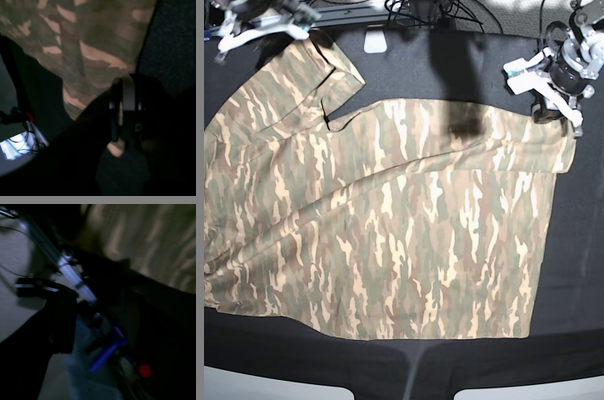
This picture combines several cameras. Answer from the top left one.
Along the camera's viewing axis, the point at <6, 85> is 70.4 centimetres out.
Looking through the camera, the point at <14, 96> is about 73.4 centimetres away.
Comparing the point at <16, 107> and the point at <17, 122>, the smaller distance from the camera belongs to the point at <17, 122>.
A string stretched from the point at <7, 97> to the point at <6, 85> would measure 5.2 centimetres.
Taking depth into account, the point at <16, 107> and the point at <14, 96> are 5.8 centimetres apart.
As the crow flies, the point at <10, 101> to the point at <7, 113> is 5.5 centimetres.
